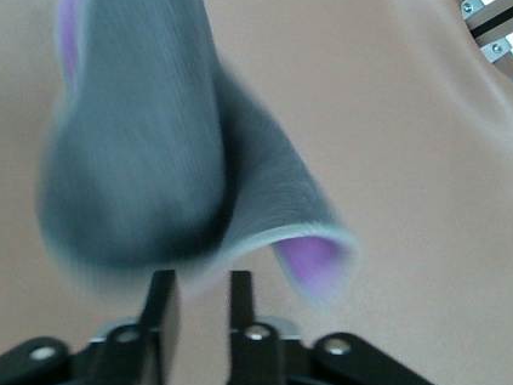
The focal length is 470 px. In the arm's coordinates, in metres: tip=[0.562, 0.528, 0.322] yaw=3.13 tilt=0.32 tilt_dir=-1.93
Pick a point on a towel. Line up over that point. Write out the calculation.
Towel: at (172, 173)
Where the gripper would land: (200, 281)
Offset right in the image ≈ -0.013 m
Offset up in the image ≈ 0.044 m
Image right, in the arm's axes = (cos(yaw), sin(yaw)) = (cos(3.13), sin(3.13)) = (-1.000, 0.012)
Image up, in the arm's axes = (-sin(yaw), cos(yaw)) = (-0.012, -1.000)
Move = offset right × image right + offset up × image up = -0.013 × (-1.000, 0.012) + 0.044 × (-0.012, -1.000) = (0.012, -0.044) m
Goal = tip + move = (0.562, 0.528) + (0.012, -0.044) = (0.574, 0.484) m
Distance to move = √(0.012² + (-0.044)²) = 0.046 m
Lined up to begin with (within 0.02 m)? 0.046 ≥ 0.02, so no
